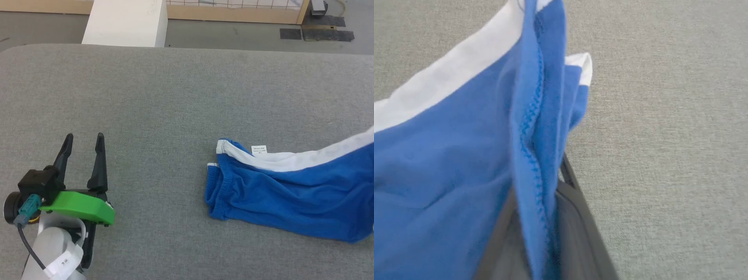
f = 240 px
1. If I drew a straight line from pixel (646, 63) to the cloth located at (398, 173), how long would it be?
about 0.210 metres
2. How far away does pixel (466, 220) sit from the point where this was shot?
about 0.125 metres
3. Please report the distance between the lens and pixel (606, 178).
about 0.165 metres
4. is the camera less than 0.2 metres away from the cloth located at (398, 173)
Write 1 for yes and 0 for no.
1
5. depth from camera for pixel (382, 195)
about 0.127 metres
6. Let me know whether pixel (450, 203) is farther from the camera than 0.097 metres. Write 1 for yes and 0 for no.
1
